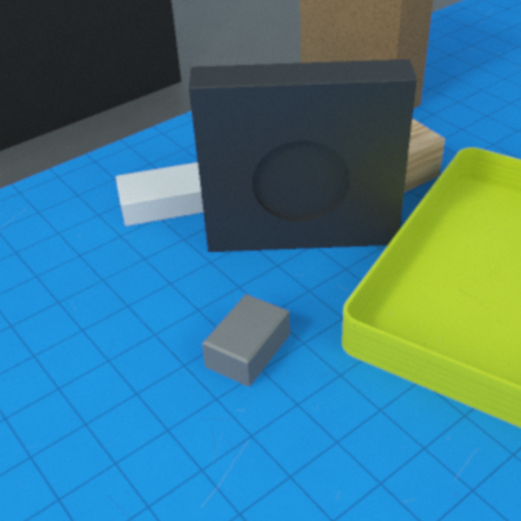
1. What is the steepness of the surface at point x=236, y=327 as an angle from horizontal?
about 0 degrees
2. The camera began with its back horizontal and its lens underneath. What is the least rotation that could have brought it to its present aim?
about 49 degrees
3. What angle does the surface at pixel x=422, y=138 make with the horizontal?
about 1 degree
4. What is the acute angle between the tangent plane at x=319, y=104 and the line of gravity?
about 0 degrees
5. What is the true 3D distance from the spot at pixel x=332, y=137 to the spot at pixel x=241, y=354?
about 112 mm
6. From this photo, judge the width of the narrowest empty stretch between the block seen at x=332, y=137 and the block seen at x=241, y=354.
about 50 mm
